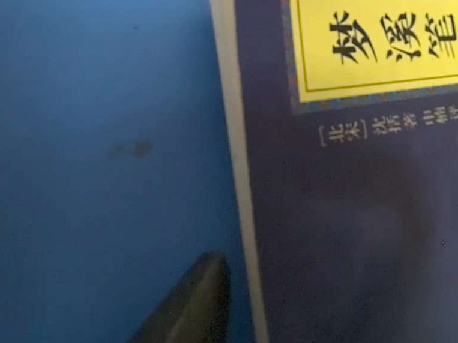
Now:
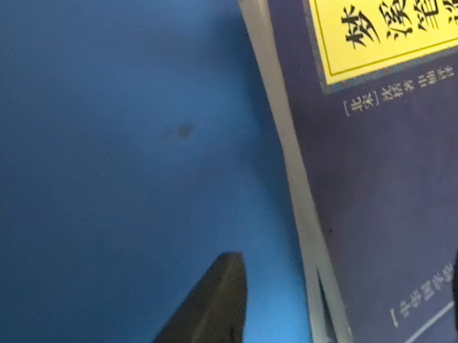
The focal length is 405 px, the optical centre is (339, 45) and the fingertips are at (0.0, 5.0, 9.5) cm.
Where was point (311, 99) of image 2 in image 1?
[275, 117]
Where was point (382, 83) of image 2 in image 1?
[374, 112]
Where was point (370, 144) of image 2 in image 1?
[350, 187]
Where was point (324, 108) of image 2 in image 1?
[292, 131]
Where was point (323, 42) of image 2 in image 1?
[301, 49]
